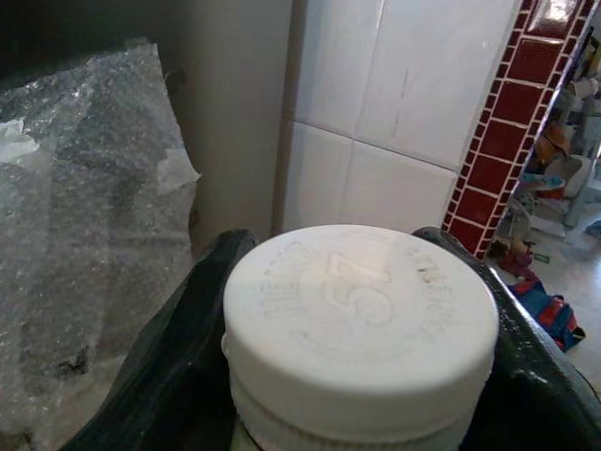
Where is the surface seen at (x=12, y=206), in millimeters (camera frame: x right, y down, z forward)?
(-187, -12, 251)

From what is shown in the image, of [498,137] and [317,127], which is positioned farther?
[317,127]

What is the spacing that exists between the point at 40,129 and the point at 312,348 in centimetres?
30.0

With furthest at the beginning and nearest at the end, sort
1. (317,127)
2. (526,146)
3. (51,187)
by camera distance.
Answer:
(317,127)
(526,146)
(51,187)

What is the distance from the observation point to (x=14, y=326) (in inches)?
10.50

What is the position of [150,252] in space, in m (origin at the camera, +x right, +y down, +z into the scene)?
(-0.147, 0.026, 0.382)

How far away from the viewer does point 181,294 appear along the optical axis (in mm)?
65

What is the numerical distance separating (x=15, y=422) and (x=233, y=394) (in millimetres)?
323

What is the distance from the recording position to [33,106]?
0.28 metres

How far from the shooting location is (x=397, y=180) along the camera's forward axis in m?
0.58

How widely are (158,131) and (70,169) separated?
0.10 metres

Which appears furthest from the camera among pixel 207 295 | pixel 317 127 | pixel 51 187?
pixel 317 127

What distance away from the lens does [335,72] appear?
0.59 metres

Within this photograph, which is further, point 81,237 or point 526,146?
point 526,146

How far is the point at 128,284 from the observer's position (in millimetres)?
358

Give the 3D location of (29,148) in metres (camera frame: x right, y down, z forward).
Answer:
(-0.175, -0.049, 0.249)

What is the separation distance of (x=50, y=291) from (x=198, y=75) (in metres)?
0.27

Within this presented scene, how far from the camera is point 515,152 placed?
0.49 m

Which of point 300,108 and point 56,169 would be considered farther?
point 300,108

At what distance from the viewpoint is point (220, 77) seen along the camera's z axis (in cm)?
45.7

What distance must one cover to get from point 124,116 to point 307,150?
14.67 inches

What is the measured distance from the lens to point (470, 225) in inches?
21.34

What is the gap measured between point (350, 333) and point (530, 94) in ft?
1.67
